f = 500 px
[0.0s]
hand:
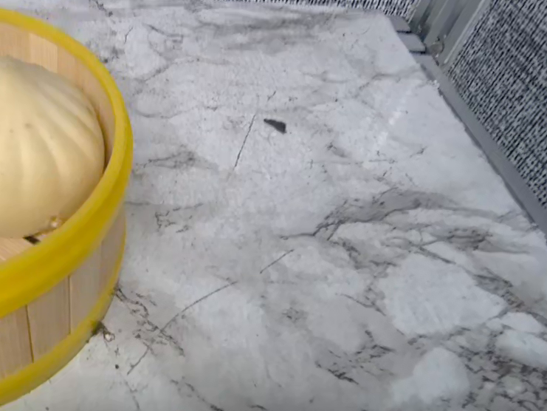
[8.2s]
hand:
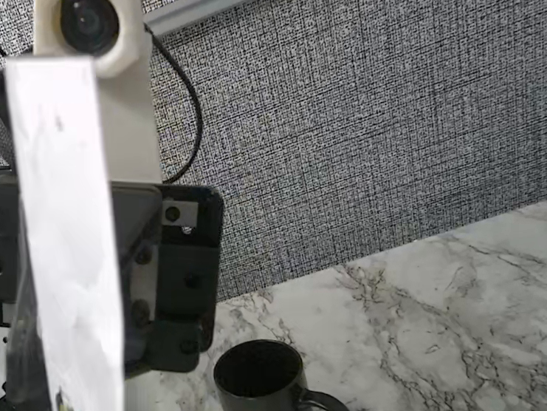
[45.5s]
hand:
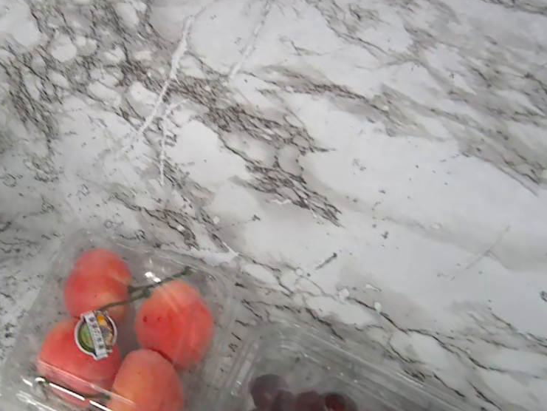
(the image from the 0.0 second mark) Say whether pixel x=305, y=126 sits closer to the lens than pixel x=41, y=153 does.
Nope.
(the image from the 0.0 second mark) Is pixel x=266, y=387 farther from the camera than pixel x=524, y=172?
Nope.
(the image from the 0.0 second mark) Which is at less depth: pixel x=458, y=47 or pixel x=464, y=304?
That's pixel x=464, y=304.
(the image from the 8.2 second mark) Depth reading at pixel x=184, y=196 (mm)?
198 millimeters or so.
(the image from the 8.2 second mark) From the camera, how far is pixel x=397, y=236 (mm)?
Pixel x=397, y=236 sits about 930 millimeters away.
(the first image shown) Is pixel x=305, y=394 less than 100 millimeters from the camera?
Nope.
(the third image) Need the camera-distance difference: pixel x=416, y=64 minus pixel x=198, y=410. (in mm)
186 millimeters more distance.
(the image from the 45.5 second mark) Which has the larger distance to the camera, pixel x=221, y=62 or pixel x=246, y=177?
Pixel x=221, y=62, by depth.
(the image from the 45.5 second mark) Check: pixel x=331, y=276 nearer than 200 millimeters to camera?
Nope.
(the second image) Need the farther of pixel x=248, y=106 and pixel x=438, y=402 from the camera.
Pixel x=248, y=106 lies farther out.
